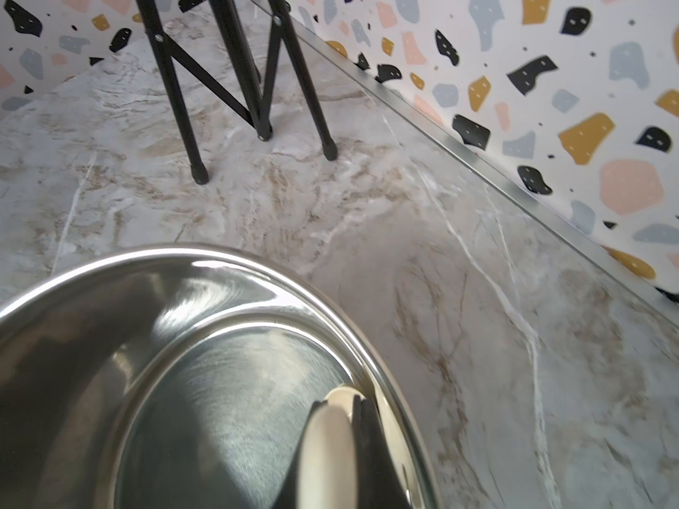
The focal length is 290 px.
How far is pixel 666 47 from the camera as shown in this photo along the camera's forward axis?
21.3cm

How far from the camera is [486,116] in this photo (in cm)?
35.4

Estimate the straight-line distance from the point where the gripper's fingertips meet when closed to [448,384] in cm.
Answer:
22.5

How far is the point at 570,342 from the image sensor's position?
29.2cm

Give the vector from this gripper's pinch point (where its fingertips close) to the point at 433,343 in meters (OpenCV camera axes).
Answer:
(0.095, 0.036, 0.199)

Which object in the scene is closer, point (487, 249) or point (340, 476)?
point (340, 476)

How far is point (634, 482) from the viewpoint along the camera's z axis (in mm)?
250

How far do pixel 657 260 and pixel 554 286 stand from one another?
11.4 centimetres

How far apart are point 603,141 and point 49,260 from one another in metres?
0.613

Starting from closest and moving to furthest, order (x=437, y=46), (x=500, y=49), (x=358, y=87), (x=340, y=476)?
(x=340, y=476), (x=500, y=49), (x=437, y=46), (x=358, y=87)

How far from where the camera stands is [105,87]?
43.0 centimetres

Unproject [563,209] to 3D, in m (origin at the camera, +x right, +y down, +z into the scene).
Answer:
(0.280, -0.052, 0.353)

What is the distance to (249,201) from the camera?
0.357m

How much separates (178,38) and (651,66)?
1.955 feet

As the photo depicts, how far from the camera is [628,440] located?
0.857ft

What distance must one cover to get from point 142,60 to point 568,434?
2.319 feet

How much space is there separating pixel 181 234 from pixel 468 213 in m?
0.347

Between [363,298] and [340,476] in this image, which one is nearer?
[340,476]

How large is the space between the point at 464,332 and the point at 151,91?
525 millimetres

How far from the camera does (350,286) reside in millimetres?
317

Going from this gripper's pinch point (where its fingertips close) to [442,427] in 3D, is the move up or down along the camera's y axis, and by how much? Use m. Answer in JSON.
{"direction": "down", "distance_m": 0.102}

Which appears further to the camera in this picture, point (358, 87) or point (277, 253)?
point (358, 87)

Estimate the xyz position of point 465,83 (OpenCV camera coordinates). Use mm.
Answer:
(155, -196, 347)

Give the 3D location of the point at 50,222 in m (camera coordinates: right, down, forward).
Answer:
(-0.354, -0.036, 0.353)

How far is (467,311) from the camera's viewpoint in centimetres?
30.5

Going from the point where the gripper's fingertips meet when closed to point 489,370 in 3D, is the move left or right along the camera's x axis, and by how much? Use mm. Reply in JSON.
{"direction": "right", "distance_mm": 149}

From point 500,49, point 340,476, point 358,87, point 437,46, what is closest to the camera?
point 340,476
